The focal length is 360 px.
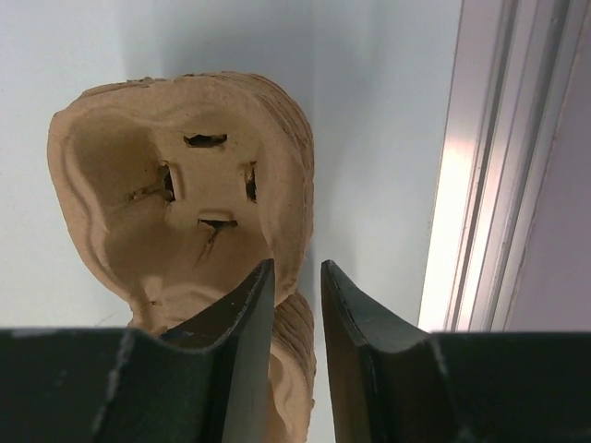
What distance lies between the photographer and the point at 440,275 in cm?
24.5

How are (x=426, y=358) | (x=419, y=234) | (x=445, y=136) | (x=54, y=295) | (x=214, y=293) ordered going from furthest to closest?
1. (x=54, y=295)
2. (x=419, y=234)
3. (x=445, y=136)
4. (x=214, y=293)
5. (x=426, y=358)

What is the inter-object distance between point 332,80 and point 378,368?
0.190 meters

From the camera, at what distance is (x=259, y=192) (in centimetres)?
15.2

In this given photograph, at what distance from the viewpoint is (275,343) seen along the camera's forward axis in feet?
0.573

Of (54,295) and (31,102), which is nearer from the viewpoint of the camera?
(31,102)

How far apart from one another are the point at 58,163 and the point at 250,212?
8.6 cm

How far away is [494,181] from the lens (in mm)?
222

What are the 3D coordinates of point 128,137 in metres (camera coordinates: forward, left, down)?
(0.157, 0.075, -0.038)

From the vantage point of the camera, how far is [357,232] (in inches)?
9.49

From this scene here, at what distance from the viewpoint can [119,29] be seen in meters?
0.214

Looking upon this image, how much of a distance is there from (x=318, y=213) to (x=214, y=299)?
0.099 meters

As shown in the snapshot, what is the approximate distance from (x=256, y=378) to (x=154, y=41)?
209 millimetres

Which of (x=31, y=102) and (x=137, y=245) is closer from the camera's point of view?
(x=137, y=245)

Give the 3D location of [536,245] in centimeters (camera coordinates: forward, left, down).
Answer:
(23.7, -15.7, 1.4)

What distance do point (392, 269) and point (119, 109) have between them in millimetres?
189

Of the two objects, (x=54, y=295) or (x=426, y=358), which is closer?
(x=426, y=358)

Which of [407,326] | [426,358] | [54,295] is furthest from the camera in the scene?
[54,295]

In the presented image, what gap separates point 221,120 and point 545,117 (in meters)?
0.193

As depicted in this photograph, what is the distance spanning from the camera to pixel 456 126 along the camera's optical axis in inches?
8.23

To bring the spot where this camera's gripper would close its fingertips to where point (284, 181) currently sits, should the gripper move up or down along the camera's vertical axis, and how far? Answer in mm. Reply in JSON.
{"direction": "up", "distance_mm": 33}

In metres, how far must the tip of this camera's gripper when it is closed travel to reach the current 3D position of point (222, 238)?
0.054

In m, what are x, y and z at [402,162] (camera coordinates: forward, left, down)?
(0.220, -0.062, -0.037)

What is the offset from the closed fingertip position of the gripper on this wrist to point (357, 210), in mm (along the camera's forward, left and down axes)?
(86, -39, -25)

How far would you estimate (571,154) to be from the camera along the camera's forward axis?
21.4 centimetres

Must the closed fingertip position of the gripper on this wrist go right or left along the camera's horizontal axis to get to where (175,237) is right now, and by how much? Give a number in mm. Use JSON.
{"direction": "left", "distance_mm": 63}

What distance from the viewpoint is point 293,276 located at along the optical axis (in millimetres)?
158
